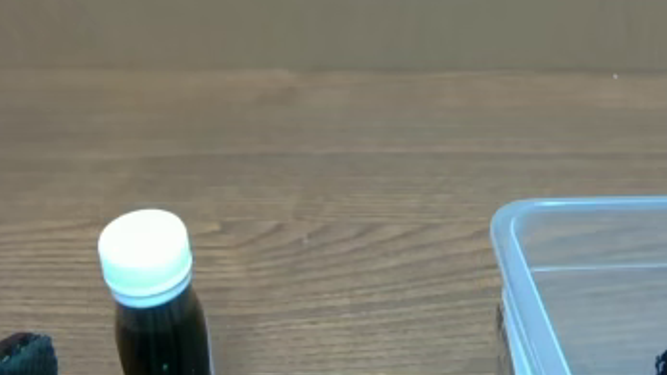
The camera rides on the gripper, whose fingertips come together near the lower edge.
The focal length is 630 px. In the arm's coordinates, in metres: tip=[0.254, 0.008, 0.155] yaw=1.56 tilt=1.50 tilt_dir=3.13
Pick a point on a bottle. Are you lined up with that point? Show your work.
Bottle: pixel (143, 243)
Where the gripper would land if it went straight down: below the picture
Error right in the picture ≈ -0.069 m
Error up in the picture ≈ 0.098 m
Picture right, in the arm's axes = (cos(yaw), sin(yaw)) = (cos(1.56), sin(1.56)) = (0.011, 1.000)
Picture up, in the arm's axes = (-sin(yaw), cos(yaw)) = (-1.000, 0.011)
Move = error right * picture right + error up * picture up = -0.069 * (0.011, 1.000) + 0.098 * (-1.000, 0.011) = (-0.099, -0.068) m
Target = tip + move = (0.254, 0.008) + (-0.099, -0.068) = (0.155, -0.060) m
Distance to move = sqrt((-0.099)^2 + (-0.068)^2) = 0.120 m
Lined up (within 0.02 m)? 0.120 >= 0.02, so no
